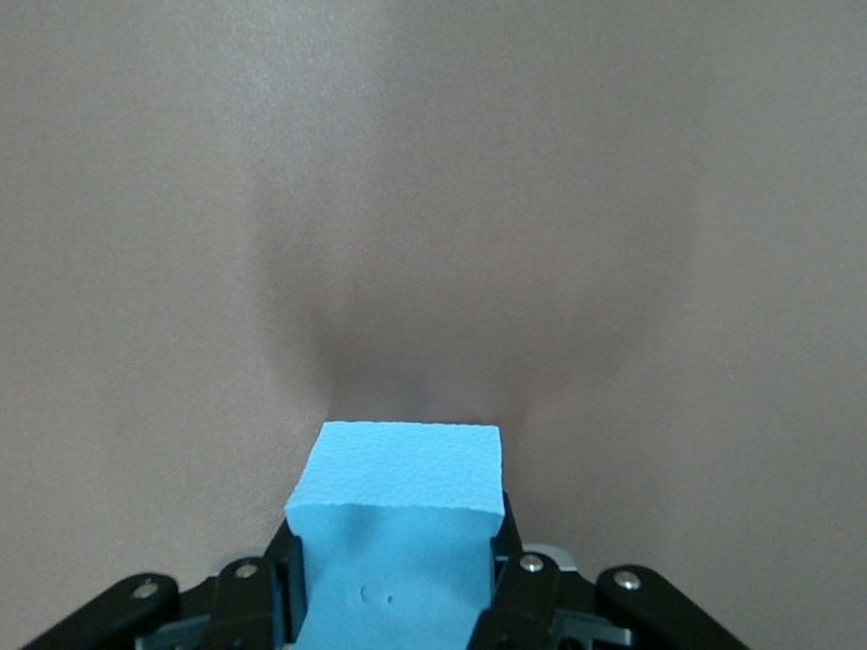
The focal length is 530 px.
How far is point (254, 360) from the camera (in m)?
0.176
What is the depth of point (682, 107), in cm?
17.0
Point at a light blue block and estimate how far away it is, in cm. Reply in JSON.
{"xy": [396, 504], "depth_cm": 13.3}
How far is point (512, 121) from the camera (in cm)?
16.7
